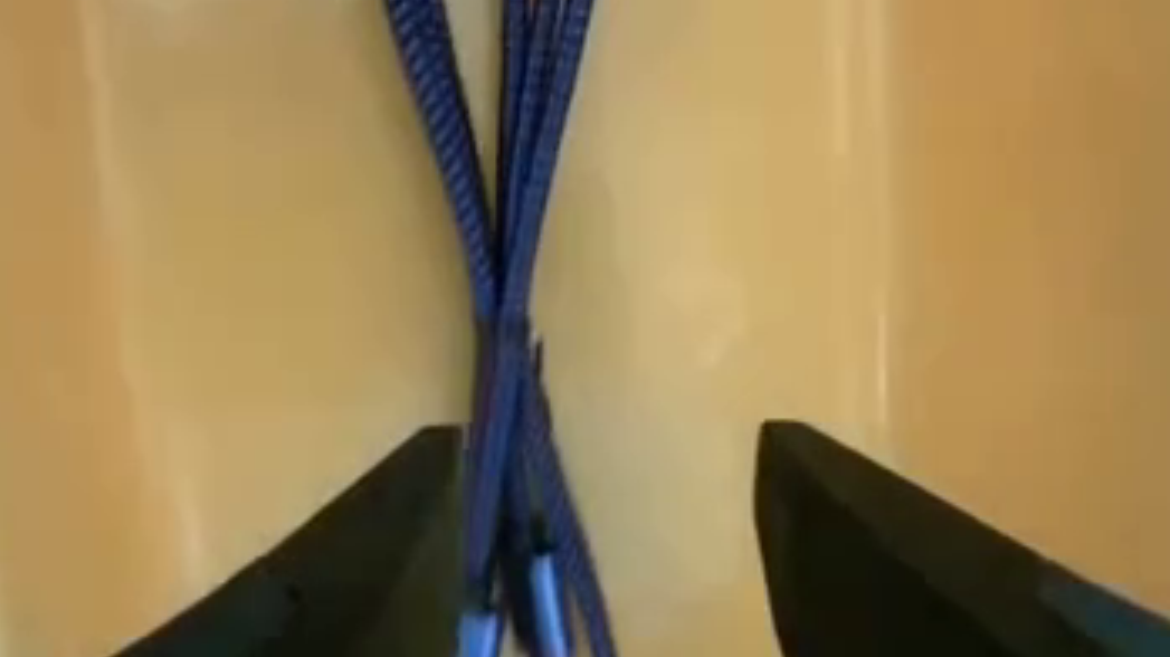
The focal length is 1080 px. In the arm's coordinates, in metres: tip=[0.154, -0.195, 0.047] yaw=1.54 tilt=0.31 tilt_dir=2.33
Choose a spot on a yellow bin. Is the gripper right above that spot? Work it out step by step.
Yellow bin: at (1027, 179)
Going straight down, the gripper lands at: (495, 359)
Gap right in the picture ≈ 0.065 m
Gap up in the picture ≈ 0.027 m
Picture right, in the arm's axes = (cos(yaw), sin(yaw)) = (cos(1.54), sin(1.54)) = (0.031, 1.000)
Picture up, in the arm's axes = (-sin(yaw), cos(yaw)) = (-1.000, 0.031)
Move = gap right · picture right + gap up · picture up = 0.065 · (0.031, 1.000) + 0.027 · (-1.000, 0.031) = (-0.025, 0.066) m
Goal = tip + move = (0.154, -0.195) + (-0.025, 0.066) = (0.129, -0.129) m
Distance to move = √((-0.025)² + 0.066²) = 0.071 m
Lined up (within 0.02 m)? 0.071 ≥ 0.02, so no
